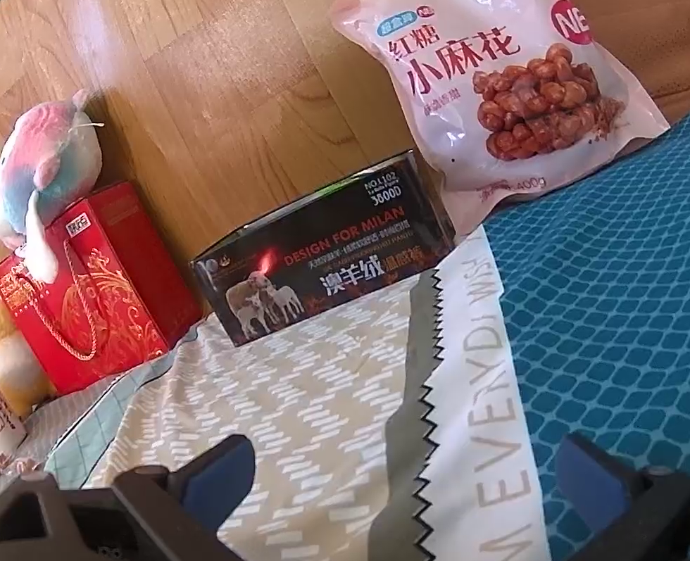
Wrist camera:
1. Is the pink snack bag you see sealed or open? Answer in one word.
Sealed
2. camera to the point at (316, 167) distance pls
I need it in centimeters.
57.7
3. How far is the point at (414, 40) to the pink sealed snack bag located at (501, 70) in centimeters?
7.7
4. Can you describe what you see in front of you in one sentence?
A black box with lambs pictured on it, a pink bag of snacks, a red gift box or bag with a rope handle and a pastel plush toy are set along a patterned bed cover, with a wooden surface behind them.
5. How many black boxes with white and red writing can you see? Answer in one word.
One
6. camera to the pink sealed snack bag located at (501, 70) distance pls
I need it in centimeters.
37.7
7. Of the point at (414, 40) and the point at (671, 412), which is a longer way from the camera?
point at (414, 40)
